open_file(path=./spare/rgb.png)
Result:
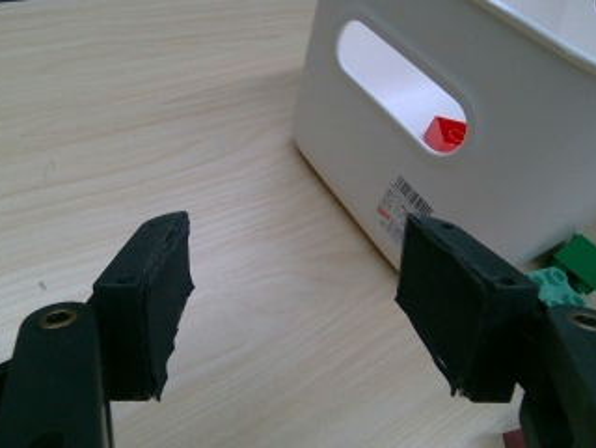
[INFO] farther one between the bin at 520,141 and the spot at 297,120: the spot at 297,120
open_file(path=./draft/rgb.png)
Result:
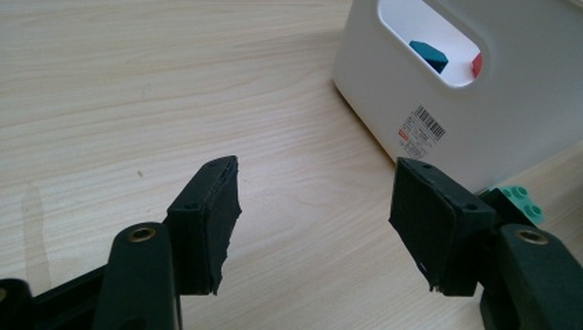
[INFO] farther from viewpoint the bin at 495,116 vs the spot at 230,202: the bin at 495,116
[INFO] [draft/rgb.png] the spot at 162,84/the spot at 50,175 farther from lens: the spot at 162,84
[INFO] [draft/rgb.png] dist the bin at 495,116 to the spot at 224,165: 5.8 inches
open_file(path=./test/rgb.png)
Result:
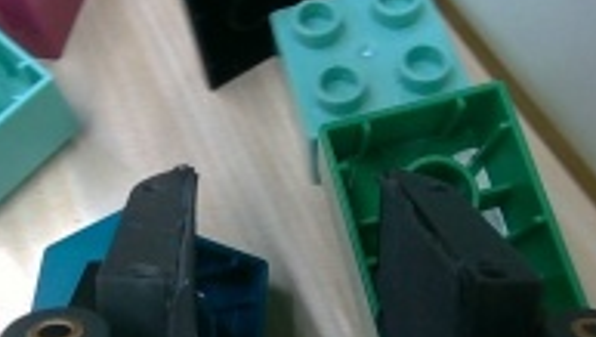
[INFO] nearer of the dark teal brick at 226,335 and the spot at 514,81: the dark teal brick at 226,335
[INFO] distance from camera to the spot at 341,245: 5.3 inches
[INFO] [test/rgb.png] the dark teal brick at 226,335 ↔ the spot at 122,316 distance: 1.5 inches
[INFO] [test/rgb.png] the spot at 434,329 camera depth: 3.1 inches
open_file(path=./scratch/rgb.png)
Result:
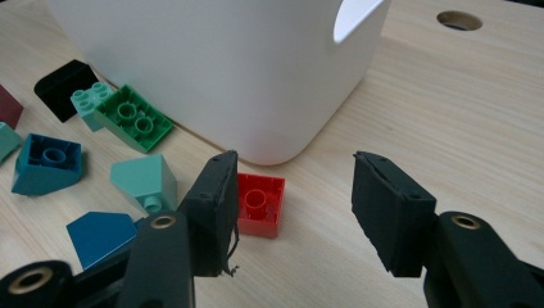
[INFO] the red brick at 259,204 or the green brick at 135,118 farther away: the green brick
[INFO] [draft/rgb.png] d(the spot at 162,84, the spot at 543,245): 10.2 inches
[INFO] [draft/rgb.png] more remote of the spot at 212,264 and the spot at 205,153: the spot at 205,153
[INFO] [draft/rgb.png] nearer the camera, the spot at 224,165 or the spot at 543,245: the spot at 543,245
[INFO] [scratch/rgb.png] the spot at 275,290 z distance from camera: 6.1 inches
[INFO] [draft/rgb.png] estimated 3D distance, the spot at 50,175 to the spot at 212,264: 6.9 inches
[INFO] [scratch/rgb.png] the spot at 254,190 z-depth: 6.7 inches
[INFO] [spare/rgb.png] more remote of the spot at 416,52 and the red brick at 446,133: the red brick at 446,133
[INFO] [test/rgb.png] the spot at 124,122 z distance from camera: 5.9 inches
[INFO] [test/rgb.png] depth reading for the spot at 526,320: 2.8 inches
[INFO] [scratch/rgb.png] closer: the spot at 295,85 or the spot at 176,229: the spot at 176,229
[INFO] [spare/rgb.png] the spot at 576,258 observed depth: 9.9 inches
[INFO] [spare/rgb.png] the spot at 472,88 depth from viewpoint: 6.3 inches
